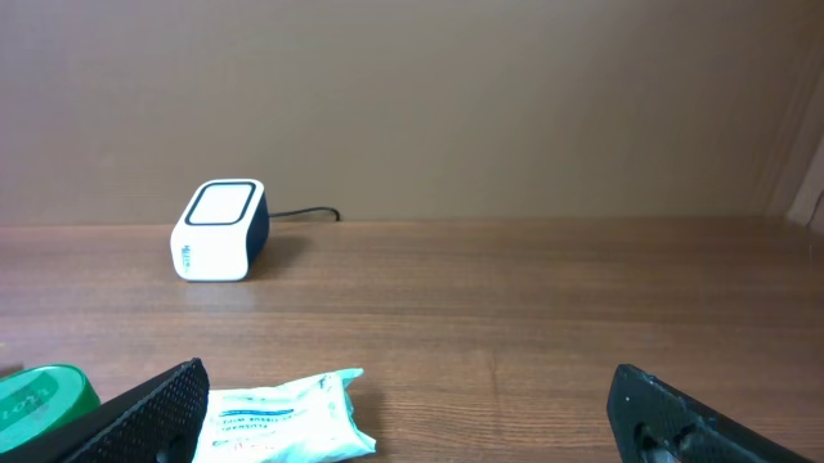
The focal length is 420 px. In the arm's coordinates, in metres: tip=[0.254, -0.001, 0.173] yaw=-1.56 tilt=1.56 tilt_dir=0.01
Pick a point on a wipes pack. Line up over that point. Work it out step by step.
Wipes pack: pixel (285, 423)
Where the gripper would land: below the picture
Error right in the picture ≈ -0.085 m
Error up in the picture ≈ 0.120 m
Picture right, in the arm's axes = (cos(yaw), sin(yaw)) = (cos(-1.56), sin(-1.56)) = (0.011, -1.000)
Picture up, in the arm's axes = (-sin(yaw), cos(yaw)) = (1.000, 0.011)
Move = error right * picture right + error up * picture up = -0.085 * (0.011, -1.000) + 0.120 * (1.000, 0.011) = (0.119, 0.086) m
Target = tip + move = (0.254, -0.001) + (0.119, 0.086) = (0.373, 0.085) m
Distance to move = sqrt(0.119^2 + 0.086^2) = 0.147 m
Lined up before the move (within 0.02 m)? 0.147 >= 0.02, so no
